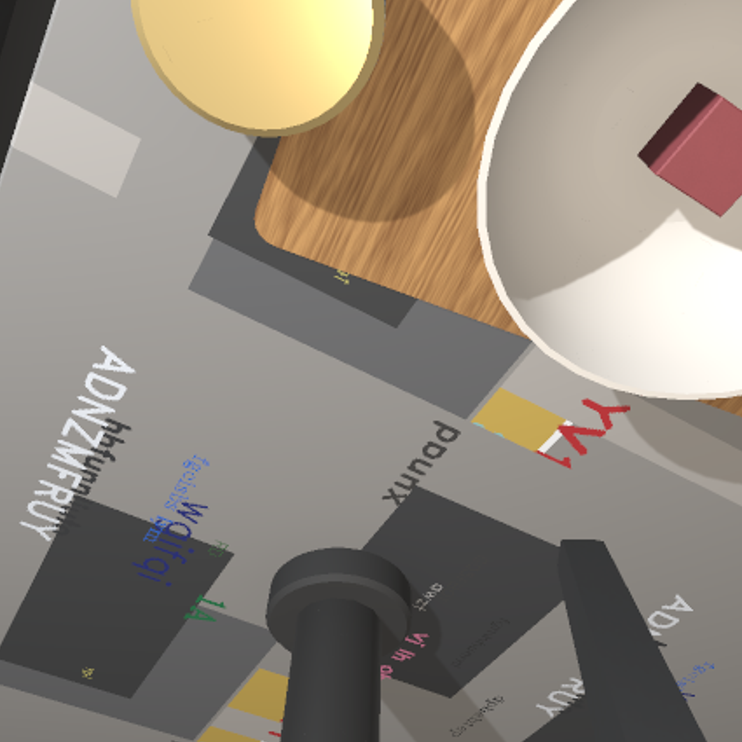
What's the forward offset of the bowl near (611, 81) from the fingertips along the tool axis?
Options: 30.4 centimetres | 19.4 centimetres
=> 19.4 centimetres
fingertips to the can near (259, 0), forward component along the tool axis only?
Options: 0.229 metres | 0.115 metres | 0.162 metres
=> 0.162 metres
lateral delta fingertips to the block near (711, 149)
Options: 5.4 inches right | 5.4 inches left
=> 5.4 inches right
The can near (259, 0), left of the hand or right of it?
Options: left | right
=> left
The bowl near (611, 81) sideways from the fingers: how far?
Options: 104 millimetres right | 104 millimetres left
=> 104 millimetres right
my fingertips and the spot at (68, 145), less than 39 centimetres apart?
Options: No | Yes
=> Yes
